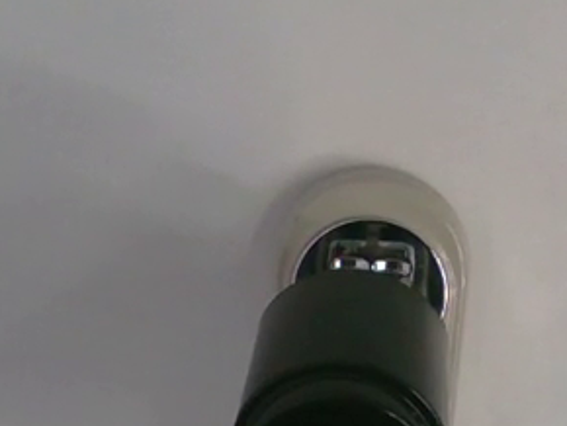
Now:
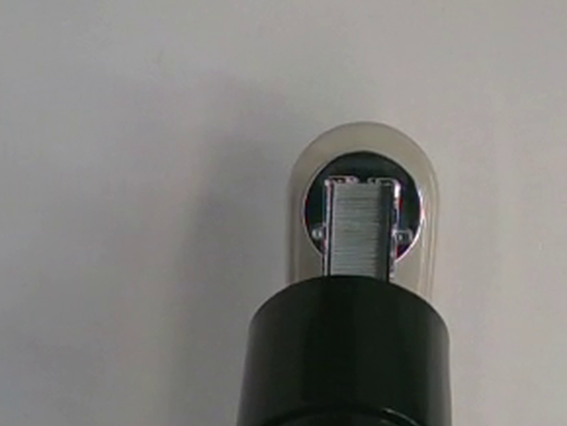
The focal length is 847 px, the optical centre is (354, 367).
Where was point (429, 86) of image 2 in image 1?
out of view
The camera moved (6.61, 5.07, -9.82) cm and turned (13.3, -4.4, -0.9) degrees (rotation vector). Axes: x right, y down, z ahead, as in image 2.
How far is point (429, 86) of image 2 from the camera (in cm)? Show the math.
In image 1: out of view, so can't triangulate
Depth: about 24.1 cm
